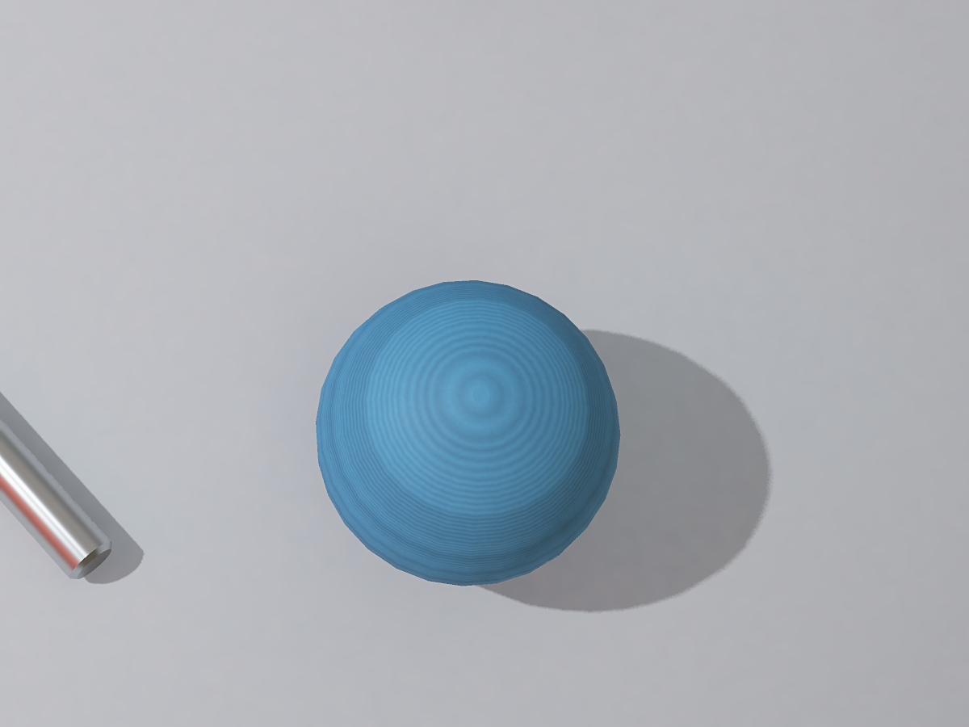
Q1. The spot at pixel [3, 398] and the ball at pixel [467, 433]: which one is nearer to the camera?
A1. The ball at pixel [467, 433]

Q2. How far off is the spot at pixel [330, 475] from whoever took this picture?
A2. 287 mm

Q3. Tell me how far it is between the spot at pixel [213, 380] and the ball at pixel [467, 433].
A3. 77 mm

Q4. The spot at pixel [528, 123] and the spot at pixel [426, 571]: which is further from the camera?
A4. The spot at pixel [528, 123]

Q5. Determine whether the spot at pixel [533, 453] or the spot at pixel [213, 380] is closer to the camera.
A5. The spot at pixel [533, 453]

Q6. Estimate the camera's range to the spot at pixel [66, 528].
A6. 305 mm

